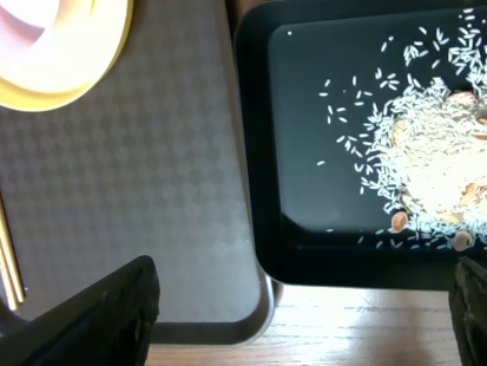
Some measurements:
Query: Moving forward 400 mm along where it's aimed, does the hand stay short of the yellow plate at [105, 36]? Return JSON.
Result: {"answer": false}
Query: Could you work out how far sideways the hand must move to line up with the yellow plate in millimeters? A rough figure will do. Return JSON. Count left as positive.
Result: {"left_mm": 149}
